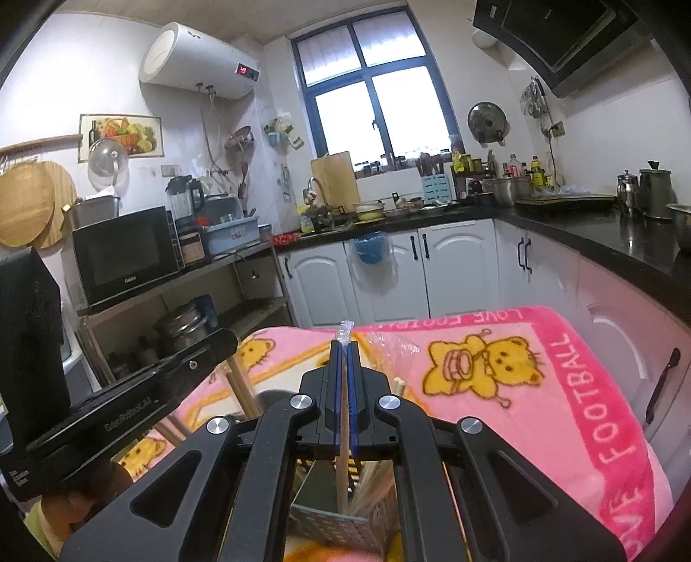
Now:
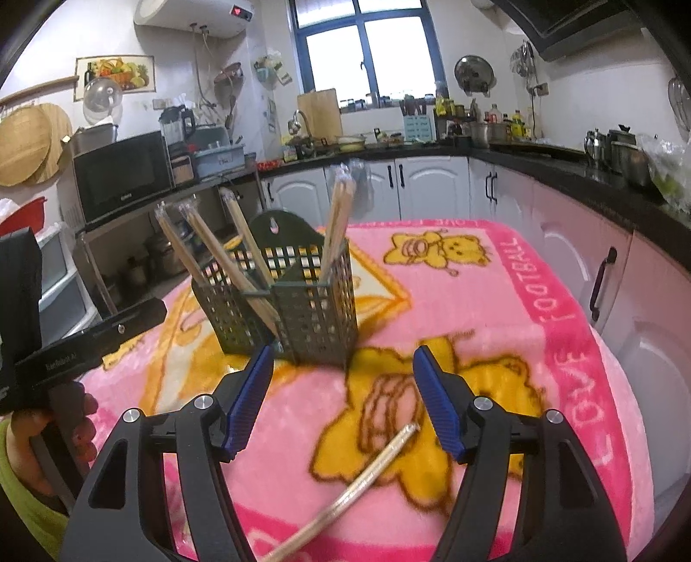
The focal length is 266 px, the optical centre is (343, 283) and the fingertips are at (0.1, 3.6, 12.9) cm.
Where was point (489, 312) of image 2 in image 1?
[550, 463]
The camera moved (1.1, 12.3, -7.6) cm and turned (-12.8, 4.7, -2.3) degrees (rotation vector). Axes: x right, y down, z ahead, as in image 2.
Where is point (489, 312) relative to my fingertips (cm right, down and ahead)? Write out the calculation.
Same point in image 1: (550, 463)
Lens distortion: too large to triangulate
Depth: about 31.2 cm
Right of the camera: about 19.3 cm
Down from the camera: about 3.8 cm
From the fingertips = (right, down, depth) - fingertips = (19.3, 3.8, 31.2) - (0.1, 3.6, 12.9) = (19.2, 0.2, 18.3) cm
Between the fingers? no
